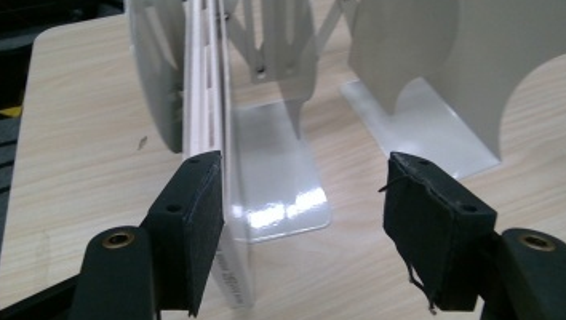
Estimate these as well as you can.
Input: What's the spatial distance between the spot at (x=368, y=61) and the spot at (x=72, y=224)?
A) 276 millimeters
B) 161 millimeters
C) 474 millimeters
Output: A
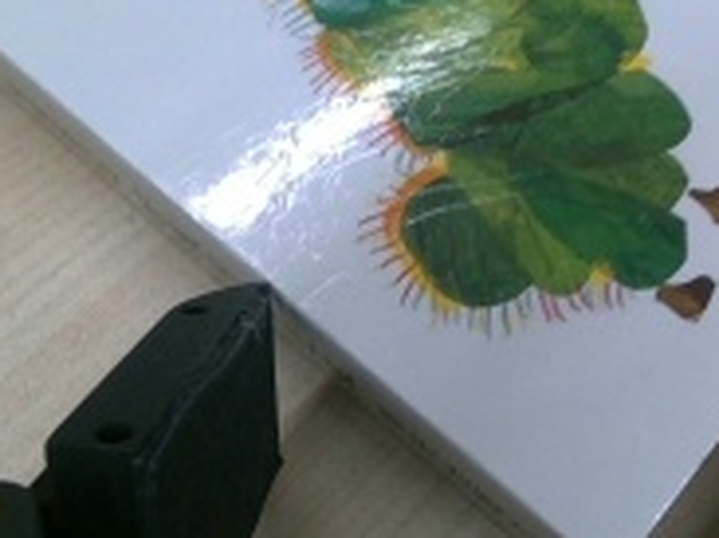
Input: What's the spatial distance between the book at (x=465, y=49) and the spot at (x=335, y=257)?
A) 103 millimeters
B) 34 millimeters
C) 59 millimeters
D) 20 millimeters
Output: B
